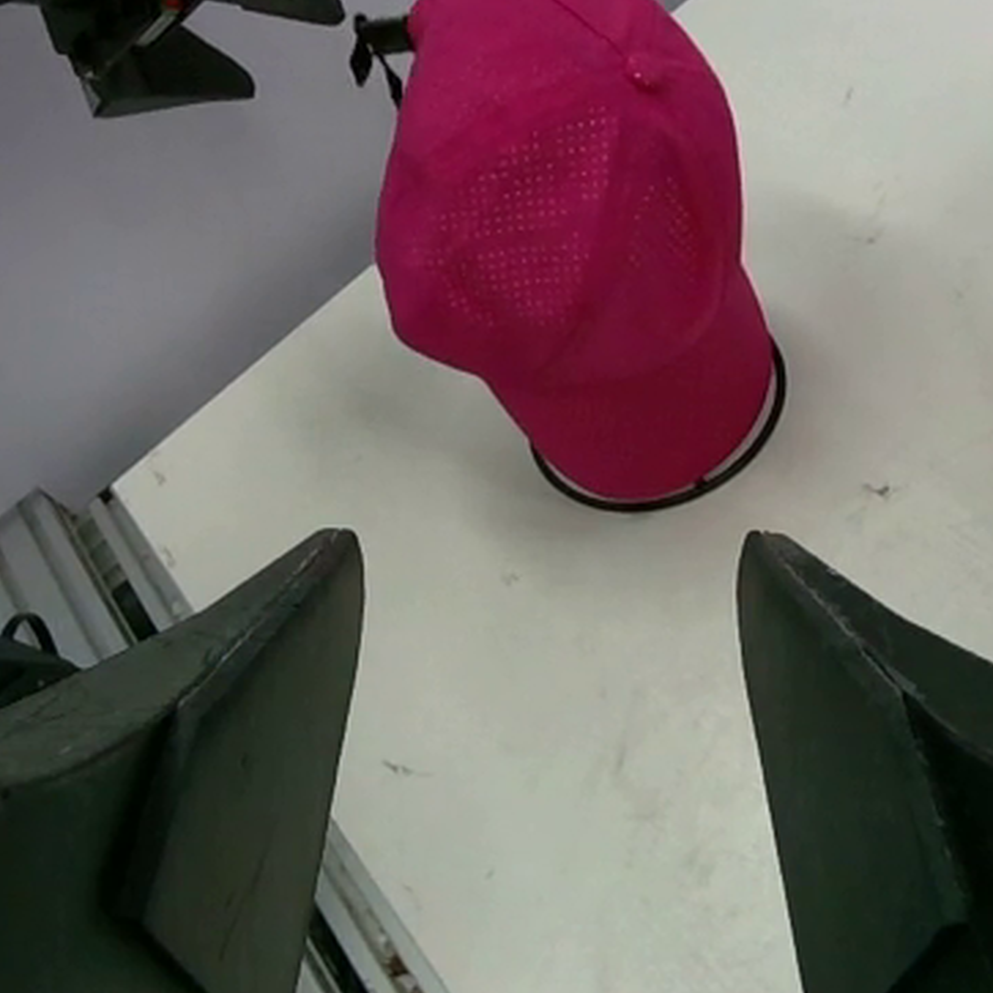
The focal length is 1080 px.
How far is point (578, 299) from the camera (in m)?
0.428
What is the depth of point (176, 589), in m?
0.631
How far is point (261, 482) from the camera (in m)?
0.658
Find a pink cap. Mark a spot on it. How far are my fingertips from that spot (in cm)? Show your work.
Where the fingertips would meet: pixel (528, 537), depth ≈ 14.9 cm
Pink cap: pixel (564, 192), depth ≈ 40.5 cm
Ahead = object depth - fingertip depth = 40.5 - 14.9 = 25.6 cm
Right of the fingertips ≈ 0.9 cm
Down from the fingertips ≈ -9.7 cm
Straight-line distance = sqrt(ahead^2 + right^2 + down^2) = sqrt(25.6^2 + 0.9^2 + (-9.7)^2) = 27.4 cm
